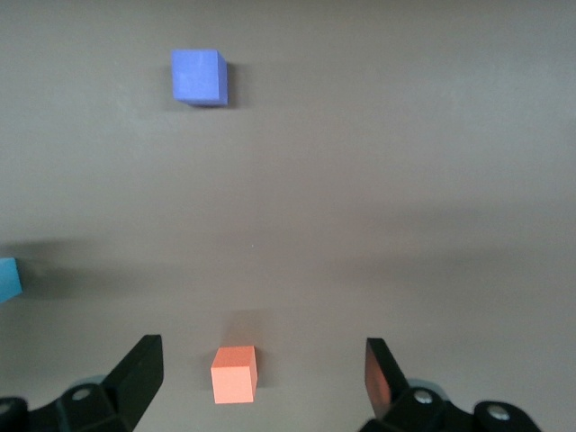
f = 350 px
Q: Going by the picture, should the purple block at pixel (198,76) be shifted left or right to make it more off-centre?
A: left
Q: What sign is the purple block at pixel (198,76)'s horizontal offset from centre if rightward counts as positive, positive or negative?
A: negative
